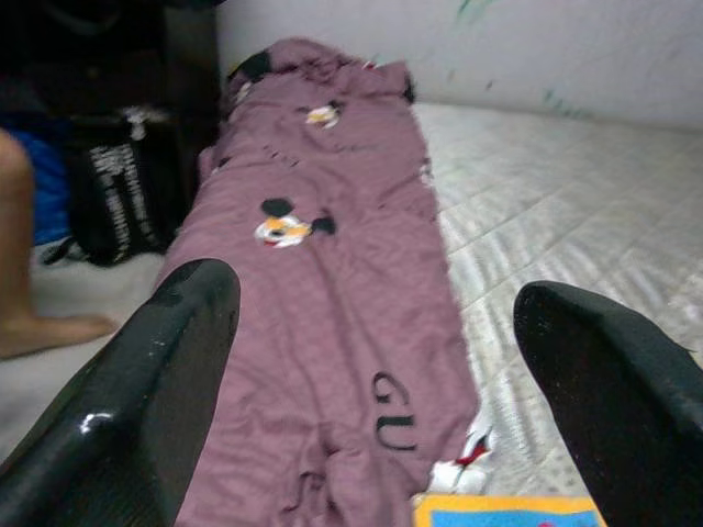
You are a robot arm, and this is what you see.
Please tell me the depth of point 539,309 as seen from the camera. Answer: 0.091m
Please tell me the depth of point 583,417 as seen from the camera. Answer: 0.077m
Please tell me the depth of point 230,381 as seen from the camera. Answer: 0.462m
